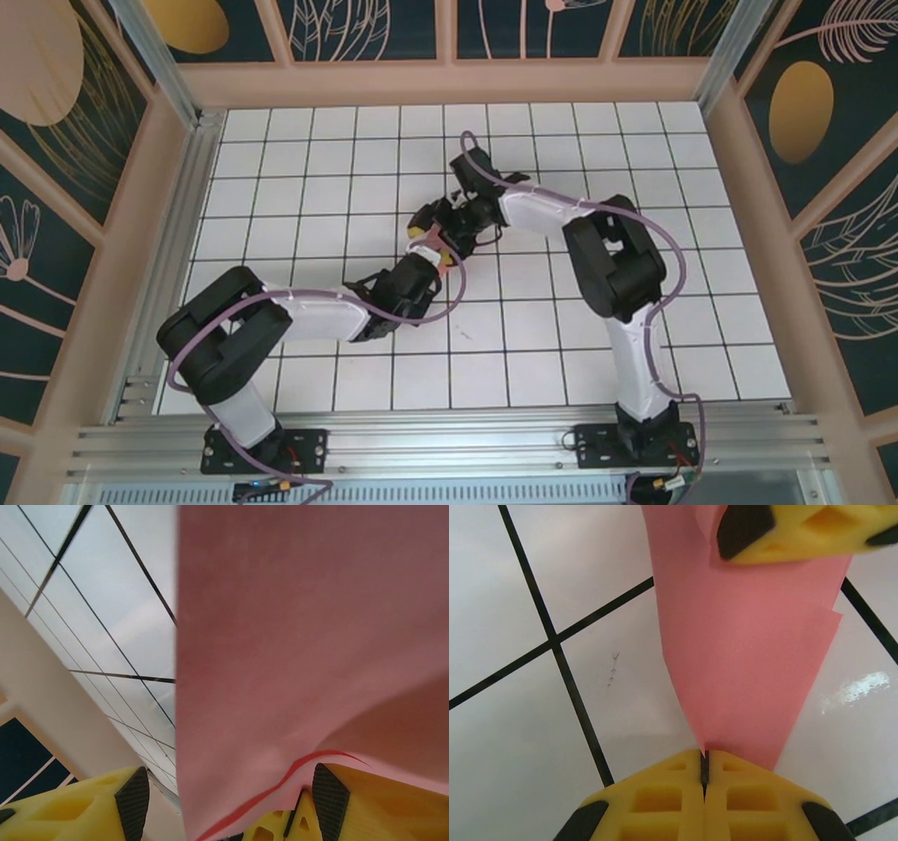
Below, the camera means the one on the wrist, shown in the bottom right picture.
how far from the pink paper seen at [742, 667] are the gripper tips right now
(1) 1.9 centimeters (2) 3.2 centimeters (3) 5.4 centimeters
2
